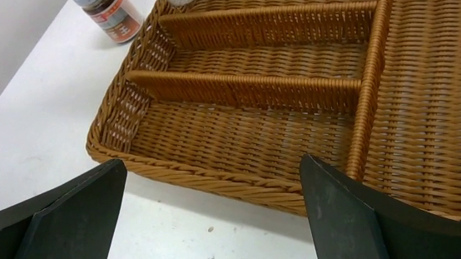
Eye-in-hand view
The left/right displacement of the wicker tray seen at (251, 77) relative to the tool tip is 3 centimetres to the right.
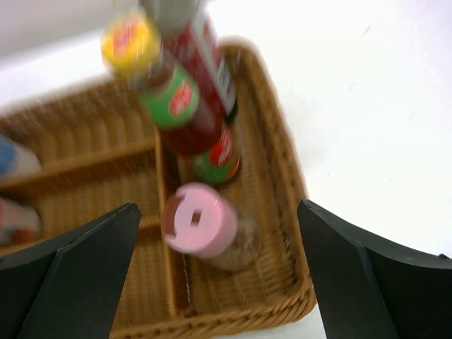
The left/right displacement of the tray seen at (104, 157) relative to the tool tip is 13 centimetres to the left.
